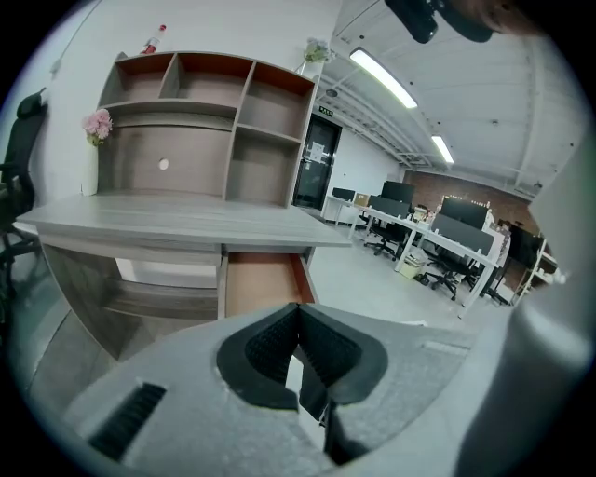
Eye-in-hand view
<question>Roughly how far is the point at (x=322, y=168) from the point at (x=275, y=311) in the actual scene?</question>
<answer>3586 mm</answer>
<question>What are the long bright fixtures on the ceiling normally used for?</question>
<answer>Lighting the room</answer>
<question>The point at (x=348, y=143) to the point near (x=261, y=285), how far?</question>
<answer>3890 mm</answer>
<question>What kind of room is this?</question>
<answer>An office</answer>
<question>What's the depth to the point near (x=261, y=285)?</question>
<answer>325 mm</answer>
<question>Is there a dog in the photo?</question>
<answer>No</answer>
